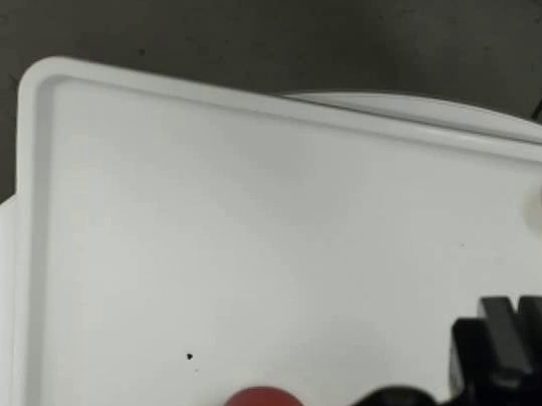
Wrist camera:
Say the depth of point (178,187). Answer: approximately 0.60m
Not the pixel distance, the real one: how far is point (393,88) from point (178,187)? Answer: approximately 0.85m
Determine the distance from point (209,302) to point (390,242). Answer: approximately 0.16m
So is point (390,242) further from the camera than 0.36m, would you say? Answer: yes
Estimate the true distance between point (391,105) and point (361,40). Answer: approximately 0.83m
For point (361,40) and point (391,105), which is farther from the camera? Answer: point (361,40)
Can you tell how far point (209,302) is from the camera? Answer: approximately 0.63m
Hey, which is nearer the camera, point (127,82) or point (393,88)? Answer: point (127,82)
